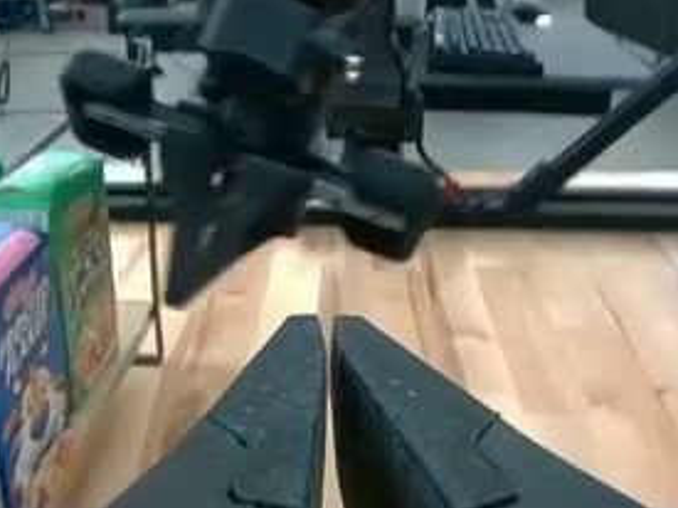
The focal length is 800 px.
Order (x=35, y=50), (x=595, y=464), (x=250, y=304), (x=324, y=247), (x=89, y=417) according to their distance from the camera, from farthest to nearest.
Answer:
(x=35, y=50) → (x=324, y=247) → (x=250, y=304) → (x=595, y=464) → (x=89, y=417)

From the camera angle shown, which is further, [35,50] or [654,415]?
[35,50]

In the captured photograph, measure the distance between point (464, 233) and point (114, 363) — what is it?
40.6 centimetres

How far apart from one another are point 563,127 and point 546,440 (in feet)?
2.645

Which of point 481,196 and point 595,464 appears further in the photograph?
point 481,196

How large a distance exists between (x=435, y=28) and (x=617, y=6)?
5.050m

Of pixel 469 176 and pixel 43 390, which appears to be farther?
pixel 469 176

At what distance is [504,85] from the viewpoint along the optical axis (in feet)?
3.699

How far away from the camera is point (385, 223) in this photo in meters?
0.375

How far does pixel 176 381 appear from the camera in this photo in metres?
0.532

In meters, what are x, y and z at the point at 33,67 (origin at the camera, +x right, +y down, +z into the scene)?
(-1.994, -1.213, 4.971)

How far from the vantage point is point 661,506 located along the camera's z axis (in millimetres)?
441

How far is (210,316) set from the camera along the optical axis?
61.2 centimetres

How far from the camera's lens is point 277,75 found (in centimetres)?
32.8

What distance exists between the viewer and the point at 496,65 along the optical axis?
1133 millimetres

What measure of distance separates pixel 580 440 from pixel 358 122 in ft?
1.169

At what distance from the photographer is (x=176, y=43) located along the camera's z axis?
117.3cm

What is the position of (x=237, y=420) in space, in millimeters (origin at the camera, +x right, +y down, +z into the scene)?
(-9, 15, 74)

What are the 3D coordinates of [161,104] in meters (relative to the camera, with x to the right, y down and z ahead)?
(-0.085, -0.071, 0.371)

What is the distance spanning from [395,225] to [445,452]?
0.302 meters

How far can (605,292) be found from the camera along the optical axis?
0.672 meters

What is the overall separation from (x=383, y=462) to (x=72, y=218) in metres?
0.349

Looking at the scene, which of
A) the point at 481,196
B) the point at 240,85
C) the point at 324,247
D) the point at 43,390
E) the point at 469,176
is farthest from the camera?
the point at 469,176
